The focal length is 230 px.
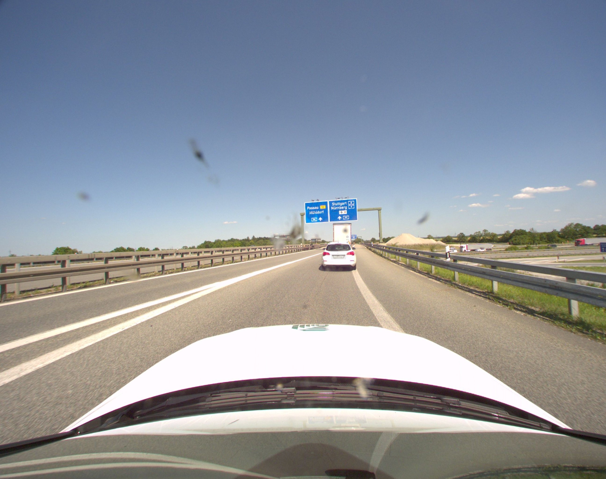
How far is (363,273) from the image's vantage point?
10553mm

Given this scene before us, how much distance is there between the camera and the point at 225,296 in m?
6.24

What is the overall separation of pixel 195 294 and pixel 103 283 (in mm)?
6283

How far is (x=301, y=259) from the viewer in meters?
19.1

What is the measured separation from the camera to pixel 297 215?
144 feet

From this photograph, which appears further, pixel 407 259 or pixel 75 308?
pixel 407 259

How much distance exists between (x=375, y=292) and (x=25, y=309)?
28.4 ft

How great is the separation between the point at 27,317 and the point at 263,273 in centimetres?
706

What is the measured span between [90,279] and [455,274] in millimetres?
16715

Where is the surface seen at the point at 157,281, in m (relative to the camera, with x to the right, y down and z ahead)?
(-5.93, 1.68, 8.97)

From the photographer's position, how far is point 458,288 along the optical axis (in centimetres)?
727

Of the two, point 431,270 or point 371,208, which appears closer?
point 431,270

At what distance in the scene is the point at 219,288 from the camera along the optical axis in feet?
23.7

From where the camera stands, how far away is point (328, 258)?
10726 mm

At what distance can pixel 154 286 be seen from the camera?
25.7 ft

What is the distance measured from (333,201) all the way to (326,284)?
36.3m

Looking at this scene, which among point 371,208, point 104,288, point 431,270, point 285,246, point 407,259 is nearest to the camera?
point 104,288

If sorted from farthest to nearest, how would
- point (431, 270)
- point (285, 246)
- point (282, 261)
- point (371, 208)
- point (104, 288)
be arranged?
point (371, 208) → point (285, 246) → point (282, 261) → point (431, 270) → point (104, 288)

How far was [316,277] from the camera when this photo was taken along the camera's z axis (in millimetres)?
9493

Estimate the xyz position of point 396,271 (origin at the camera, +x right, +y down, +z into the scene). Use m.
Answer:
(4.31, 1.61, 10.92)

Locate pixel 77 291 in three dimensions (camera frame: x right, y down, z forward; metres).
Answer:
(-7.33, 1.67, 7.24)

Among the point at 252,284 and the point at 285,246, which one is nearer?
the point at 252,284

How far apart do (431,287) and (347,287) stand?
9.03 ft
